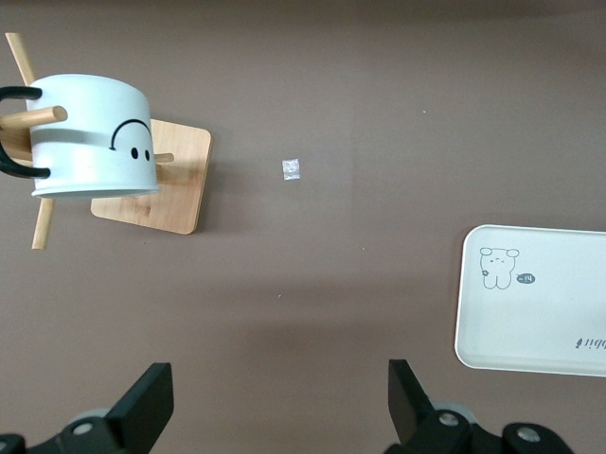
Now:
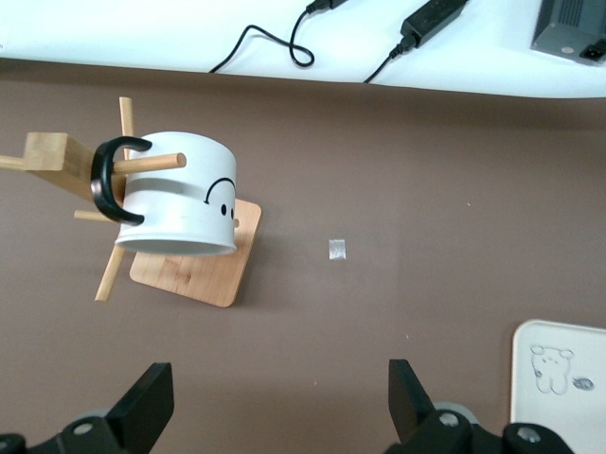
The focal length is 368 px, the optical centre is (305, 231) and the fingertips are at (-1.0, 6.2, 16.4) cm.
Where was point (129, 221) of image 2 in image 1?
[36, 176]
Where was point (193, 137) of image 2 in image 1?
[88, 79]
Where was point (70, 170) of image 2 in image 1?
out of view
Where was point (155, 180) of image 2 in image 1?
[53, 130]
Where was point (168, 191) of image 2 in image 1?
[68, 141]
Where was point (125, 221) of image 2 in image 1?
[32, 176]
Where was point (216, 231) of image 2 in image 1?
[130, 176]
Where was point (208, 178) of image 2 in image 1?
[110, 122]
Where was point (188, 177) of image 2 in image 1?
[87, 124]
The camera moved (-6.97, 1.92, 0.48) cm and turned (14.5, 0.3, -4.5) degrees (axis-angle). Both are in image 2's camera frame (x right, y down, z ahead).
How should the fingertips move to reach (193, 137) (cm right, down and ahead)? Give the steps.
In image 1: (88, 79)
Lens distortion: small
With the camera's turn undone = (88, 79) rotated by (-14.5, -0.3, 4.5) degrees = (109, 164)
Disparity in x = 109 - 193 = -84 px
Pixels from centre = 109 - 305 = -196 px
Depth = (focal length * move right - pixels from centre * move ahead) / disparity = (368 * (-6.97) - (-196) * 0.48) / (-84) = (-2564.96 - (-94.08)) / (-84) = -2470.88 / (-84) = 29.4 cm
Right of the camera = (x - centre x) * depth / focal length = (193 - 305) * 29.4 / 368 = -8.9 cm
Down from the camera = (y - centre y) * depth / focal length = (137 - 231) * 29.4 / 368 = -7.5 cm
Offset = (right, down, depth) - fingertips = (-8.9, -7.5, 29.4) - (-1.0, 6.2, 16.4) = (-7.9, -13.7, 13.0) cm
Is that point where the fingertips would close? no
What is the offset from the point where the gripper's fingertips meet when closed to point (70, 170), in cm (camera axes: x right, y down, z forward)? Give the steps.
In image 1: out of view, so can't triangulate
Estimated depth ≈ 23.8 cm
Right of the camera ≈ -15.4 cm
Down from the camera ≈ -4.0 cm
Offset = (right, down, depth) - fingertips = (-15.4, -4.0, 23.8) - (-1.0, 6.2, 16.4) = (-14.4, -10.2, 7.4) cm
Is that point where the fingertips would close? no
